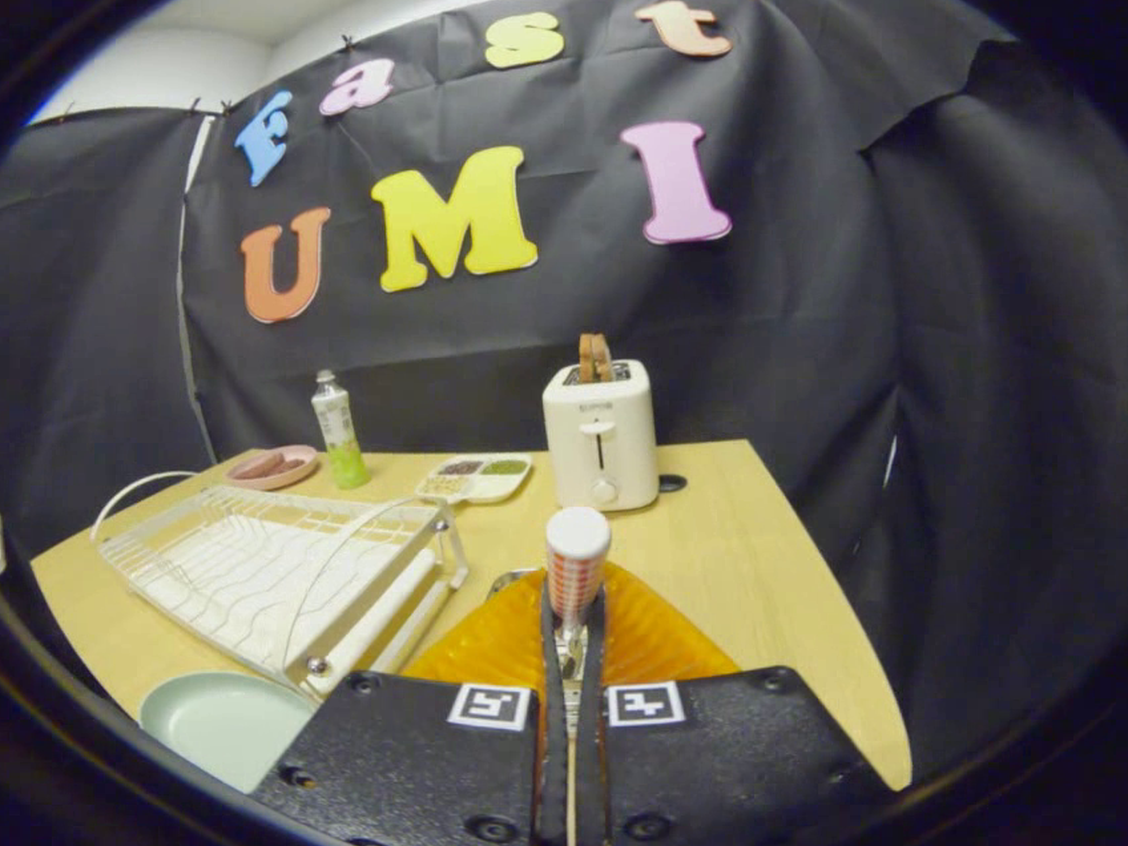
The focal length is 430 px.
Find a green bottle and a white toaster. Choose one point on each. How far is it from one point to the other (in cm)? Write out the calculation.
Green bottle: pixel (346, 464), depth ≈ 61.9 cm
White toaster: pixel (600, 434), depth ≈ 45.8 cm
Gap across the image ≈ 40.6 cm
Depth gap = 61.9 - 45.8 = 16.1 cm
Total distance = √(gap across the image² + depth gap²) = √(40.6² + 16.1²) = 43.7 cm
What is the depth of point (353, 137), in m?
0.711
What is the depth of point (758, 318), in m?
0.740
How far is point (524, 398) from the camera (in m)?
0.815
